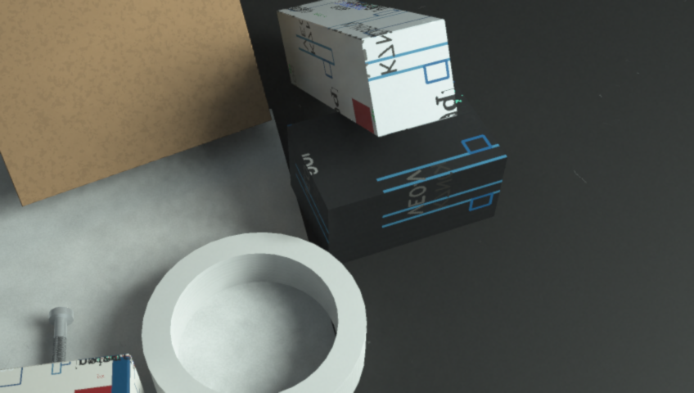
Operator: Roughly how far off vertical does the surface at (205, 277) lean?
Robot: 0°
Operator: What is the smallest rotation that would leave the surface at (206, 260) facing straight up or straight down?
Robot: 0°
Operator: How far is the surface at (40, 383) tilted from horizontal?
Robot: 0°
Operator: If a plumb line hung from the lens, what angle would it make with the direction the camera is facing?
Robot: 40°
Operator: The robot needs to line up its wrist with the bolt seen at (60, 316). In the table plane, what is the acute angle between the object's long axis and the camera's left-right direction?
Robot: 80°
